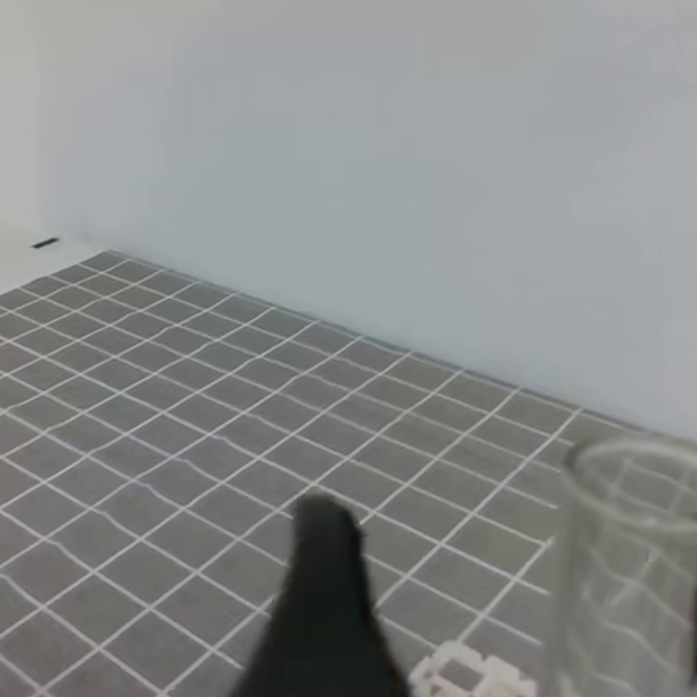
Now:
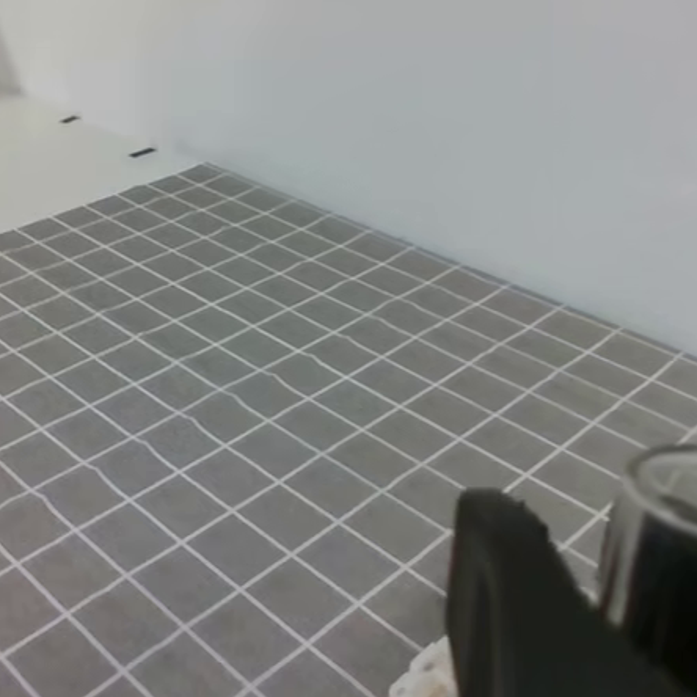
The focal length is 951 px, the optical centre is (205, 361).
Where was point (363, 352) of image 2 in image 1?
[274, 430]
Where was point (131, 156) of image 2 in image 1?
[33, 247]
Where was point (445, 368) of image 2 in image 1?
[355, 440]
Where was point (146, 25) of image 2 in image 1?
[40, 120]
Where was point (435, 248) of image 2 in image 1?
[338, 321]
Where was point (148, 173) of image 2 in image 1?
[51, 263]
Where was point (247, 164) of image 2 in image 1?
[149, 249]
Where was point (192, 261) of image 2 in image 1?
[98, 350]
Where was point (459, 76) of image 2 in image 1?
[344, 155]
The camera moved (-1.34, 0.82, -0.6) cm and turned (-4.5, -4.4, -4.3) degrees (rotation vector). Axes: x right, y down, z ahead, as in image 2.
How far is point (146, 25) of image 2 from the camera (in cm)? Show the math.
Match in image 1: (40, 120)
Lens distortion: small
With the camera's turn undone = (40, 120) rotated by (4.5, 4.4, 4.3) degrees = (133, 32)
Disparity in x = 133 - 146 = -13 px
Pixels from centre = 133 - 205 = -72 px
Depth = (focal length · move right - pixels from centre · move ahead) / disparity = (951 · (-1.34) - (-72) · (-0.6)) / (-13) = (-1274.34 - 43.2) / (-13) = -1317.54 / (-13) = 101.3 cm
